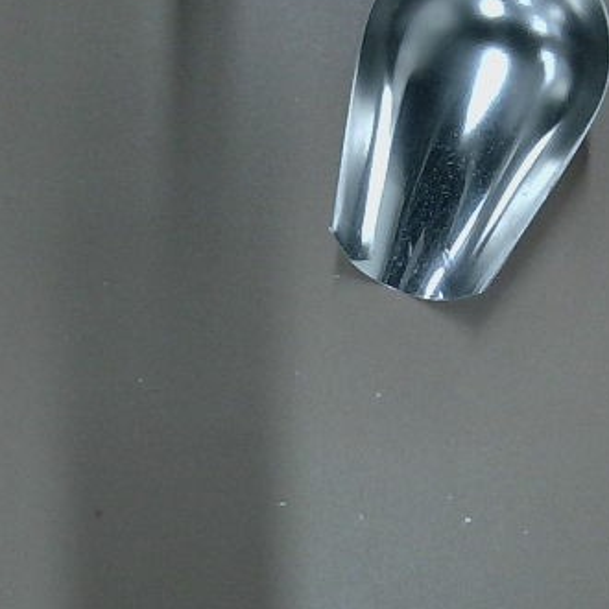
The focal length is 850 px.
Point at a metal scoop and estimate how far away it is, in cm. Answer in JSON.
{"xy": [471, 130], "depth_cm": 34.8}
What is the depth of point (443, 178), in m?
0.351
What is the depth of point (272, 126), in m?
0.371
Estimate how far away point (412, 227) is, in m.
0.355
